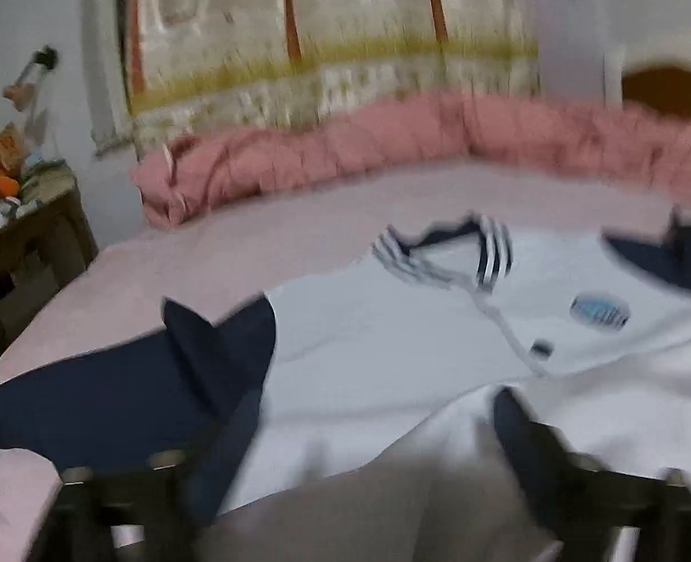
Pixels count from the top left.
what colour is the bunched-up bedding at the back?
pink
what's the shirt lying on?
a bed
If I'm looking through this camera, how far away is the spot at (493, 216)? Roughly is fine.
About 505mm.
So how far away from us is the spot at (221, 403) in this picture? Roughly is fine.
About 243mm.
Taking 900mm as the threshold, is the pink bed sheet near (261, 234) beyond it from the camera? Answer yes or no.
No.
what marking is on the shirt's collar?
white stripes on dark navy
